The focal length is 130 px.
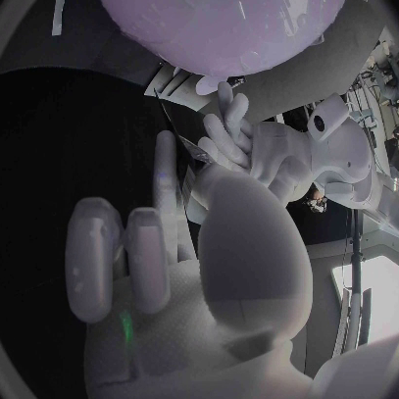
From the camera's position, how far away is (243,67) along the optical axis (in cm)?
6.4

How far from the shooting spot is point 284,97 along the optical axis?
373mm

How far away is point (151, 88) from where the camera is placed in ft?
0.780

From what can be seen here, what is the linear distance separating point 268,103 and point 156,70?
1.353ft

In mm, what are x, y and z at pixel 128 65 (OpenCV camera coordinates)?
(-127, -193, 171)

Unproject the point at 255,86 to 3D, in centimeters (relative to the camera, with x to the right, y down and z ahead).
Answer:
(16.8, -27.0, 31.9)

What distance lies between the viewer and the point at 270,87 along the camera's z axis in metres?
0.326

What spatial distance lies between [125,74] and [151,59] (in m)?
0.055

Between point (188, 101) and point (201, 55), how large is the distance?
0.293 m

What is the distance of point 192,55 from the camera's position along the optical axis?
60 mm

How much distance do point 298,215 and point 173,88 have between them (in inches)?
113.29

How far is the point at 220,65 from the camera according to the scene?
6.5 cm

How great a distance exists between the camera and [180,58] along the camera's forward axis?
0.065 metres

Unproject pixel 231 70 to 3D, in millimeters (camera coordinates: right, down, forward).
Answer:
(21, -68, 69)

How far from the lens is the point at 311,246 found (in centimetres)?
206.7

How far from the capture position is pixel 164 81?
23.4cm

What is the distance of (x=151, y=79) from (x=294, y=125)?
79.42 inches

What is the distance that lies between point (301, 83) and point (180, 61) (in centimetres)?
47.5

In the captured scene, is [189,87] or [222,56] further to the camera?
[189,87]
